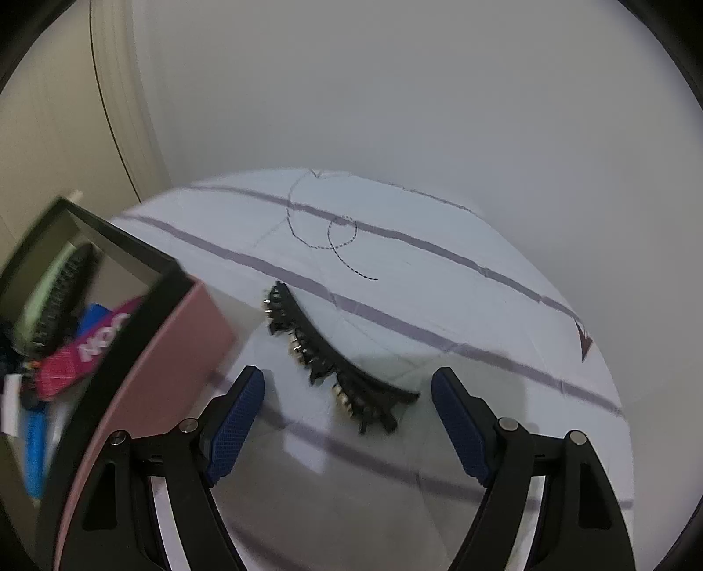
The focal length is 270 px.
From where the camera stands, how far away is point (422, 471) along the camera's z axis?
0.316 feet

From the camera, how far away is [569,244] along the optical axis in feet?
0.584

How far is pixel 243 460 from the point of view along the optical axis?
0.097m

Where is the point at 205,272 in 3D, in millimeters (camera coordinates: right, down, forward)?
(-90, -13, 162)

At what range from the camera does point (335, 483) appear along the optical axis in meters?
0.092

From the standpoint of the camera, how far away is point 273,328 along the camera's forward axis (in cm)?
13.6

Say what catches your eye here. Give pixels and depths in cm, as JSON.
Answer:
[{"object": "box", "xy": [145, 334], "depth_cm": 8.4}]

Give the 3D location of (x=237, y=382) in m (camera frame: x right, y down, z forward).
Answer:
(-0.041, 0.036, 0.097)

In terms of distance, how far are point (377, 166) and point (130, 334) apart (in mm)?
261

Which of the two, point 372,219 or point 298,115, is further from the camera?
point 298,115

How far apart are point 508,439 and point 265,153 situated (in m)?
0.399

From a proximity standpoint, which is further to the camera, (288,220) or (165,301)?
(288,220)

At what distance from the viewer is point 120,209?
0.556 meters

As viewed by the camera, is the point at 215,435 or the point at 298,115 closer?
the point at 215,435

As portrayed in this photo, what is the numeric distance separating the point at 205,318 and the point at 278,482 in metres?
0.079

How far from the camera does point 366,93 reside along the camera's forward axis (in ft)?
0.675

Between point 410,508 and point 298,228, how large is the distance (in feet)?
0.611

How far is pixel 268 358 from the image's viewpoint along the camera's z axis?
12.9 centimetres
